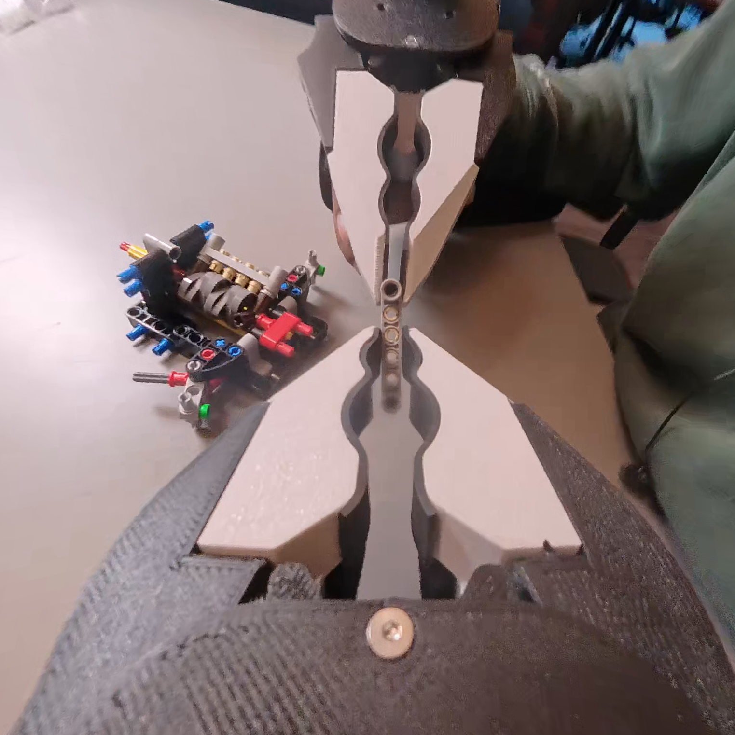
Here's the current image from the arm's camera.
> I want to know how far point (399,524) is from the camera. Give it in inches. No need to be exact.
~7 in
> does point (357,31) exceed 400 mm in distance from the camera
no
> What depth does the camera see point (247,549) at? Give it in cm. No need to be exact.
~7 cm
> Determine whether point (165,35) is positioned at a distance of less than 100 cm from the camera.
yes
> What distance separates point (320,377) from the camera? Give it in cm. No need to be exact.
~11 cm
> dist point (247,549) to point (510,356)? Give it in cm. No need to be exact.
~22 cm
